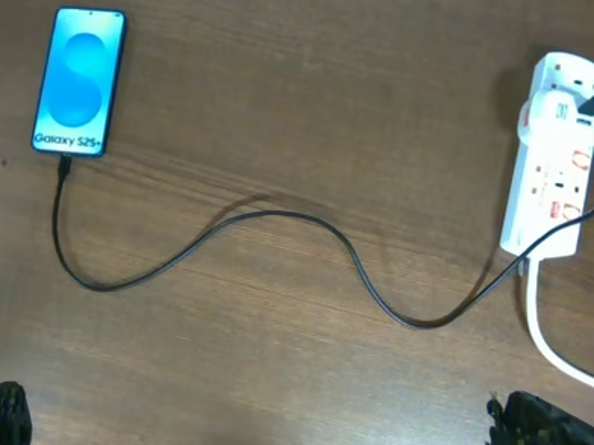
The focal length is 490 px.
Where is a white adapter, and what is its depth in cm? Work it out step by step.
Location: (561, 133)
Opposite edges: (518, 147), (590, 167)
Apparent size = √((590 - 518)² + (167 - 147)²) = 75 px
Real size ≈ 7.1 cm
Depth = focal length · real size / apparent size = 490 · 7.1 / 75 = 46.4 cm
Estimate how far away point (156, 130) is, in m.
0.509
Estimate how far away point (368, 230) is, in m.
0.491
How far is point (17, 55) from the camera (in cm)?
52.3
